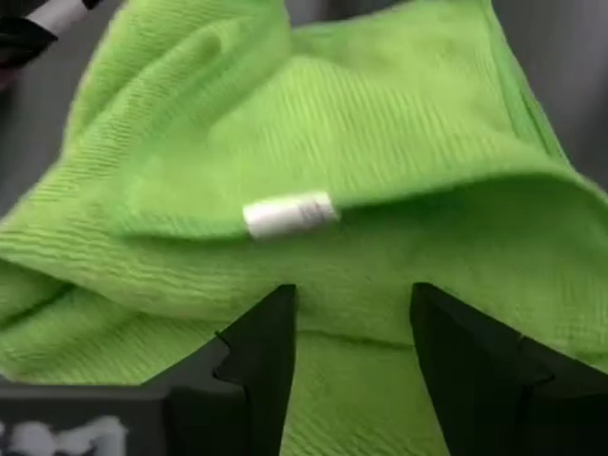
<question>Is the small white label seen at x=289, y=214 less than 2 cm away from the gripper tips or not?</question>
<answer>no</answer>
